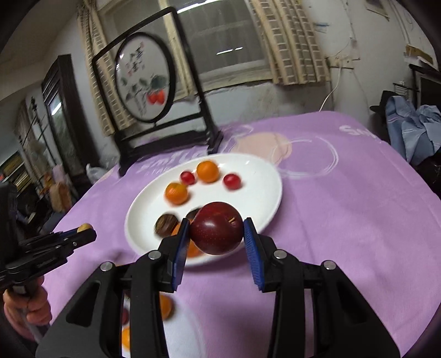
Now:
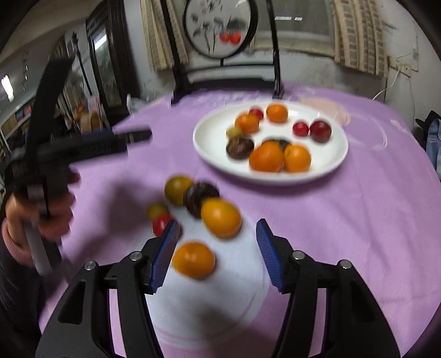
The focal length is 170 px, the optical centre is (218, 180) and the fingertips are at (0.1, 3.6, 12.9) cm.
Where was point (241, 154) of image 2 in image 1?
[167, 232]
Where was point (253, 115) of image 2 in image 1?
[183, 180]
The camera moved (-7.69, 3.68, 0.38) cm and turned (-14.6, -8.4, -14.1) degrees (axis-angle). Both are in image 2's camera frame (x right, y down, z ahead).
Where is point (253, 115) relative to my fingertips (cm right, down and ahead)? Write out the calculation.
In image 1: (183, 180)
Lens distortion: too large to triangulate
Depth ~ 28.5 cm
Right of the camera ~ 6.3 cm
Down from the camera ~ -11.6 cm
Offset = (right, down, depth) - fingertips = (6.3, -11.6, 28.5) - (0.1, 3.6, 12.9) = (6.2, -15.2, 15.6) cm
Would the fingertips close on that exact spot? no
